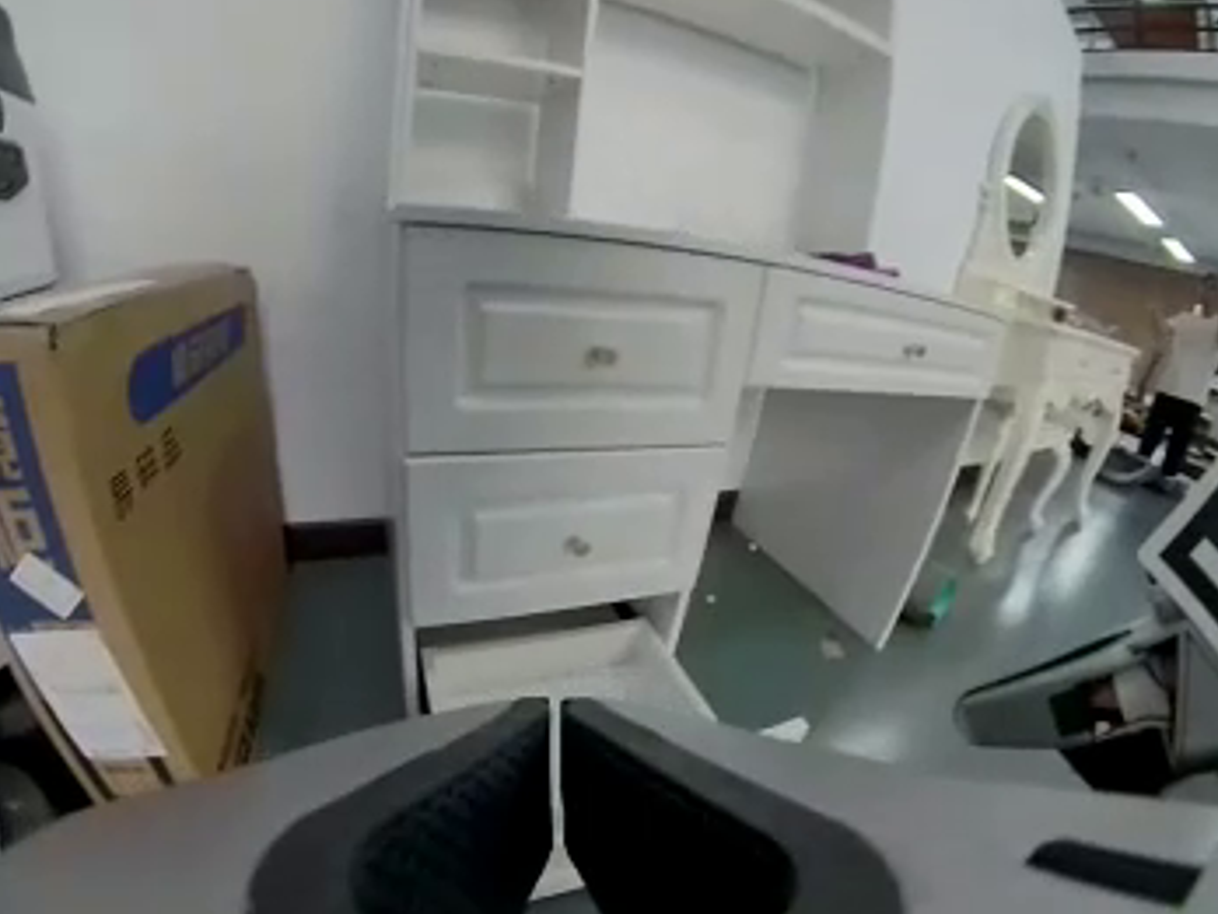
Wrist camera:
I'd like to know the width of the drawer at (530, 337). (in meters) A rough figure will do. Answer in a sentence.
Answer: The drawer at (530, 337) measures 0.20 meters across.
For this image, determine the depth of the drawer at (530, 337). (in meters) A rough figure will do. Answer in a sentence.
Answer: Seen from the camera, the drawer at (530, 337) lies at a depth of 0.49 meters.
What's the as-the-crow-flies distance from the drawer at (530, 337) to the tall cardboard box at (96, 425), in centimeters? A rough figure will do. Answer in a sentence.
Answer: distance from the drawer at (530, 337) to the tall cardboard box at (96, 425) is roughly 39 centimeters
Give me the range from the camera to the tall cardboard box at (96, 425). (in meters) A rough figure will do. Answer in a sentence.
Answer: Measured from the camera, the tall cardboard box at (96, 425) is 0.36 meters away.
